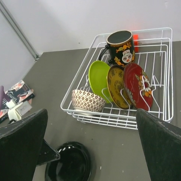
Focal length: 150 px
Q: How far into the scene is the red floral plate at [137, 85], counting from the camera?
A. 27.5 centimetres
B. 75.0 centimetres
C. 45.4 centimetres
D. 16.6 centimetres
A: C. 45.4 centimetres
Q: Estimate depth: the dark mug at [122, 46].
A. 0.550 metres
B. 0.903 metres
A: A. 0.550 metres
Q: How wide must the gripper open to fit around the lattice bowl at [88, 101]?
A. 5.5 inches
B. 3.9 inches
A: B. 3.9 inches
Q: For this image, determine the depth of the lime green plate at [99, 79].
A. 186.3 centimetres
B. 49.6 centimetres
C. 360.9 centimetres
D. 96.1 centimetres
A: B. 49.6 centimetres
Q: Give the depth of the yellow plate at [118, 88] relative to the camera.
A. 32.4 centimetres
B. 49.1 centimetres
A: B. 49.1 centimetres
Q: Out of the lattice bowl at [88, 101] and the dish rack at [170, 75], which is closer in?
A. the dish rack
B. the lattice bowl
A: B. the lattice bowl
